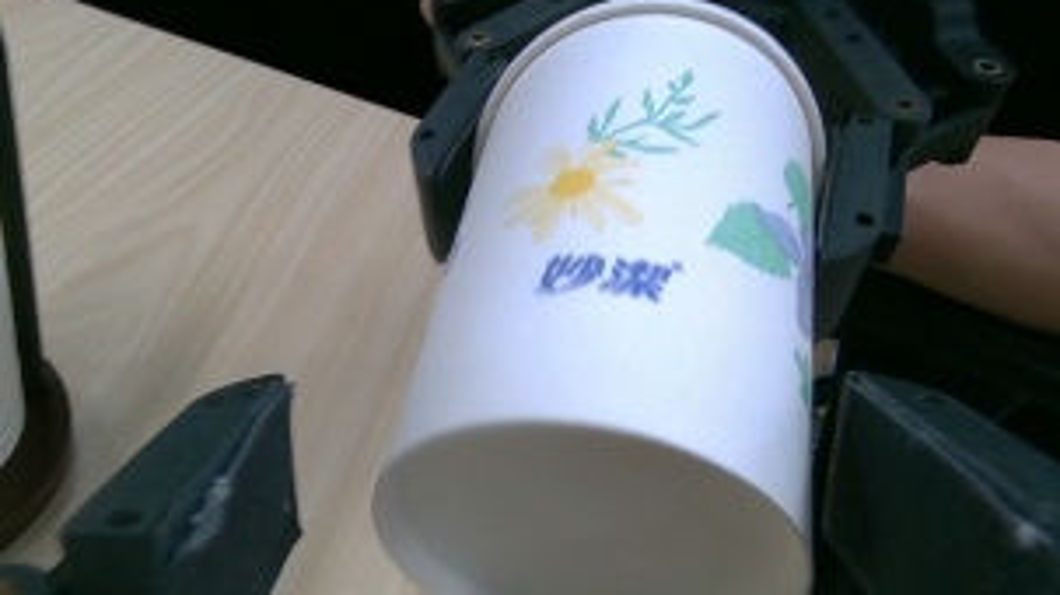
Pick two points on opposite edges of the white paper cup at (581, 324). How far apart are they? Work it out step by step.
True size ~ 5.0 cm
Endpoints: (430, 320), (808, 332)
Apparent size = sqrt((808 - 430)**2 + (332 - 320)**2) = 378 px
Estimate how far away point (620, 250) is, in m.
0.095
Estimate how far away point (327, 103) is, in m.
0.469
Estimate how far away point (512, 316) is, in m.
0.093
